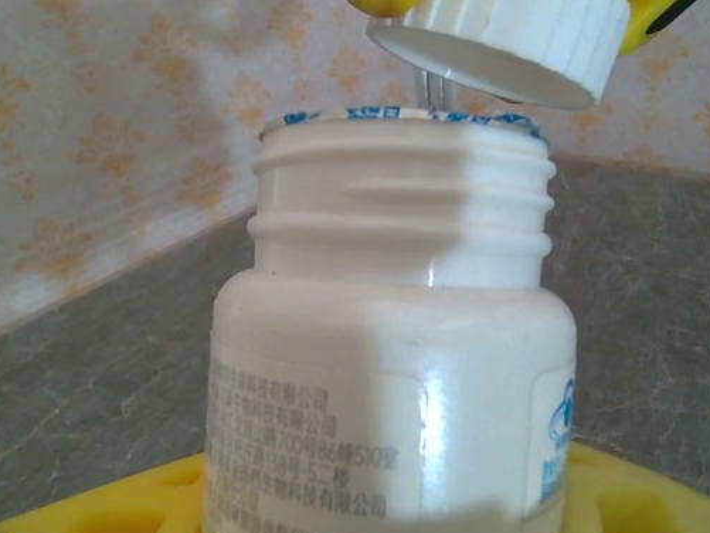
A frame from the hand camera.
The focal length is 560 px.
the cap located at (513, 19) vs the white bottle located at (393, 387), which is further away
cap

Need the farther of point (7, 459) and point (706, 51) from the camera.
point (706, 51)

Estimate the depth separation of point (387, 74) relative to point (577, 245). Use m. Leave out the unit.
0.258

